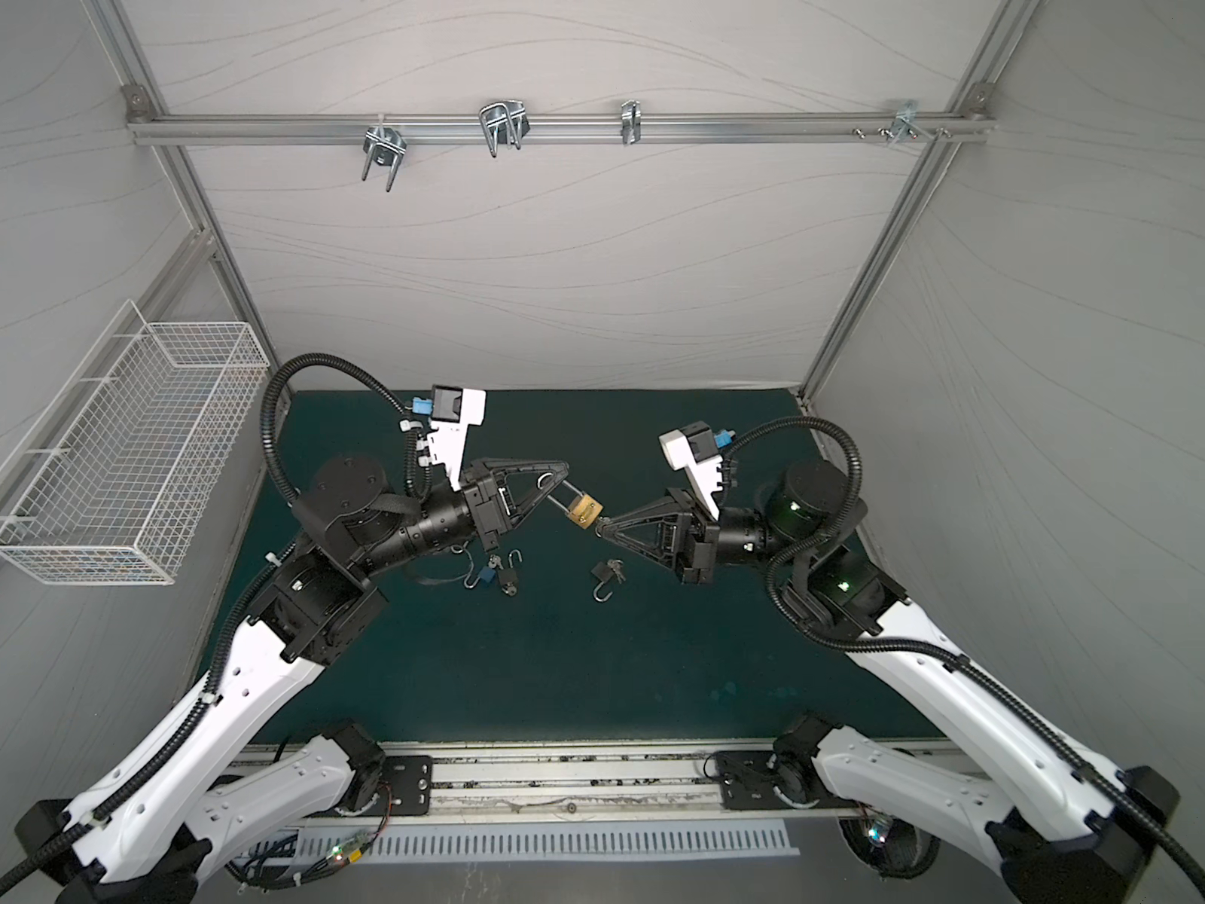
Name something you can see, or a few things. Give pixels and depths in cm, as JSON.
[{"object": "aluminium base rail", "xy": [617, 783], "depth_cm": 77.0}, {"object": "dark padlock", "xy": [509, 585], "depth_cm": 94.2}]
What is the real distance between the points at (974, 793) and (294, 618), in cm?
62.7
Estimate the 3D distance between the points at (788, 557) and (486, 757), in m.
0.531
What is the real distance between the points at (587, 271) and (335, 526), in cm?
78.0
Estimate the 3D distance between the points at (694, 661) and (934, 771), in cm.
35.1
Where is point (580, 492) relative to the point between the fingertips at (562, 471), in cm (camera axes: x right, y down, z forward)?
1.8, 2.1, 1.1
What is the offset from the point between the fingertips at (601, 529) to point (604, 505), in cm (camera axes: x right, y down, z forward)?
0.1, -2.6, -1.5
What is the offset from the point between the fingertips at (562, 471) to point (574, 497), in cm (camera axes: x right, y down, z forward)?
1.2, 2.6, 1.4
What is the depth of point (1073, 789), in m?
0.400
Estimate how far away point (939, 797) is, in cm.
52.0
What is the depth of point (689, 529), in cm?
53.7
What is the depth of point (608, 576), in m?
0.953
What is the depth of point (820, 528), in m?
0.482
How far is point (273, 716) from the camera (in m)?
0.447
